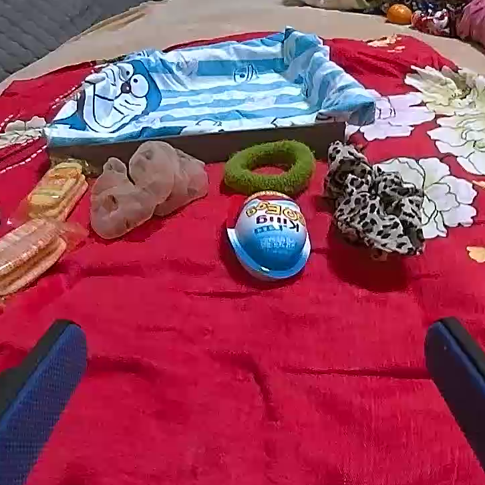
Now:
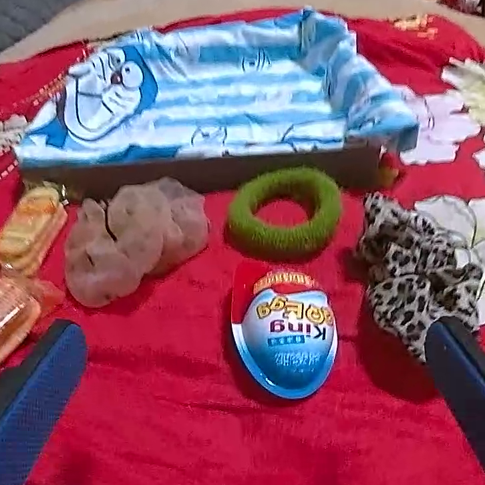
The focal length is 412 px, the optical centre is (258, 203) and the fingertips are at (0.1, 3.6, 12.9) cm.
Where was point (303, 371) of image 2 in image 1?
[282, 253]
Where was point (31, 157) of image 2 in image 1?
[58, 136]
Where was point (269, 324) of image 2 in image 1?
[255, 218]
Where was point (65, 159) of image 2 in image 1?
[87, 138]
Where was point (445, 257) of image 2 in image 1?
[393, 183]
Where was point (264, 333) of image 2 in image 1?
[251, 225]
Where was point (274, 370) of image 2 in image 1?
[260, 253]
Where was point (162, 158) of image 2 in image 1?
[169, 135]
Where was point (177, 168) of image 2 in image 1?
[182, 141]
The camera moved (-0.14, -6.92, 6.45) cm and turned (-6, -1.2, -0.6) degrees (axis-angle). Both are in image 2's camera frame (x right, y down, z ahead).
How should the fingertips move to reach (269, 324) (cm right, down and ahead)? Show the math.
Same point in image 1: (255, 218)
Lens distortion: small
Without the rotation = (255, 218) rotated by (6, 1.2, 0.6) degrees = (264, 175)
Parallax in y = 175 − 324 = -149 px
Pixels from centre = 175 − 203 = -28 px
Depth = (focal length × move down − pixels from centre × move ahead) / parallax = (412 × (-6.92) − (-28) × 6.45) / (-149) = (-2851.04 − (-180.6)) / (-149) = -2670.44 / (-149) = 17.9 cm
Right of the camera = (x − centre x) × depth / focal length = (269 − 258) × 17.9 / 412 = 0.5 cm
Down from the camera = (y − centre y) × depth / focal length = (324 − 203) × 17.9 / 412 = 5.3 cm
Offset = (right, down, depth) − fingertips = (0.5, 5.3, 17.9) − (0.1, 3.6, 12.9) = (0.4, 1.7, 5.0) cm
Would closing now pinch that exact spot? no
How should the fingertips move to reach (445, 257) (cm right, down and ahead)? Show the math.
Same point in image 1: (393, 183)
Lens distortion: significant, but it mostly cancels in the depth
Without the rotation = (393, 183) rotated by (6, 1.2, 0.6) degrees = (405, 141)
Parallax in y = 141 − 257 = -116 px
Pixels from centre = 141 − 203 = -62 px
Depth = (focal length × move down − pixels from centre × move ahead) / parallax = (412 × (-6.92) − (-62) × 6.45) / (-116) = (-2851.04 − (-399.9)) / (-116) = -2451.14 / (-116) = 21.1 cm
Right of the camera ≈ 10.4 cm
Down from the camera ≈ 3.0 cm
Offset = (right, down, depth) − fingertips = (10.4, 3.0, 21.1) − (0.1, 3.6, 12.9) = (10.3, -0.6, 8.2) cm
Would closing now pinch that exact spot? no
